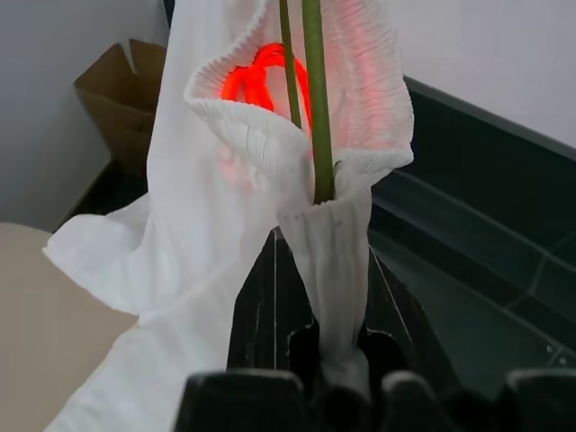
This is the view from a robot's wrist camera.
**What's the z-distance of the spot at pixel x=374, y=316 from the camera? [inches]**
2.5

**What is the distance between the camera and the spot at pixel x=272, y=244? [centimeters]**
7.4

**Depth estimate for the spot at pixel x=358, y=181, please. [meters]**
0.069

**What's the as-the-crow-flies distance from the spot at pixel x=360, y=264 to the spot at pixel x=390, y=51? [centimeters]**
6.4

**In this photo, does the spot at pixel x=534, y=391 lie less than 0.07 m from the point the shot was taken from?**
yes

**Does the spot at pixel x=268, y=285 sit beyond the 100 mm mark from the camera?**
no

